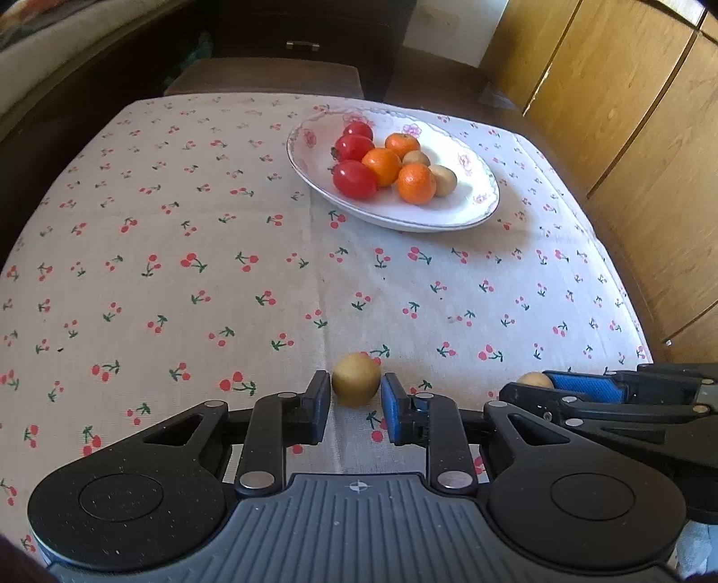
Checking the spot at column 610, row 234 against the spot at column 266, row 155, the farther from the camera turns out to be the spot at column 610, row 234.
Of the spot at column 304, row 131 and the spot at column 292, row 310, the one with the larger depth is the spot at column 304, row 131.
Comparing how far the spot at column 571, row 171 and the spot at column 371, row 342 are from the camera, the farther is the spot at column 571, row 171.
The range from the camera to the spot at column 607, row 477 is 2 inches.
